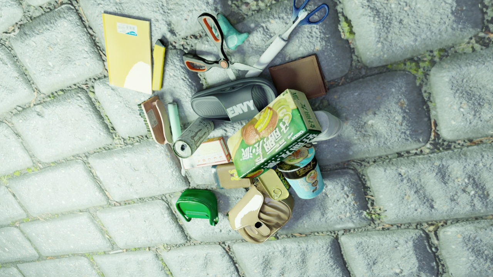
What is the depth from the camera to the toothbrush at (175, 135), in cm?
103.1
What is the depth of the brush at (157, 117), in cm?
102.7
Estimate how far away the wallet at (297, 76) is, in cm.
85.0
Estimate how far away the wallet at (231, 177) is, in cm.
105.6
